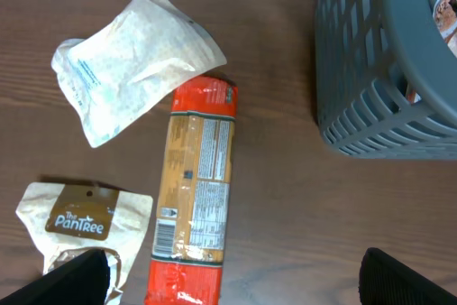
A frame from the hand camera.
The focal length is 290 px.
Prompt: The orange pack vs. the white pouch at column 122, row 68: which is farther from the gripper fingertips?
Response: The white pouch

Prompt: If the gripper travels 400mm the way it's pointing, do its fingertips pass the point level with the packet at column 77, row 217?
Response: Yep

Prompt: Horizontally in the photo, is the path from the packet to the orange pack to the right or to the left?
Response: Right

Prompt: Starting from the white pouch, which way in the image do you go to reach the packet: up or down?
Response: Down

